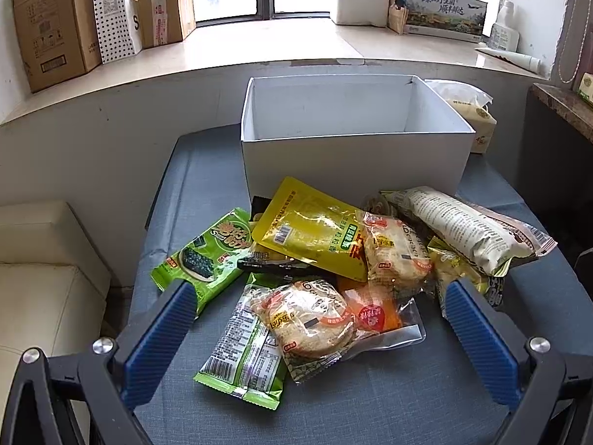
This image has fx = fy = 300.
**If the image's left-right axis were reversed, which side of the yellow pouch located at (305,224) would the green packet located at (206,262) be on: right or left?
A) left B) right**
B

**Suppose someone pokes the green packet located at (206,262) so it slides left in the picture; does it go away from the centre or toward the centre of the frame?
A) toward the centre B) away from the centre**
B

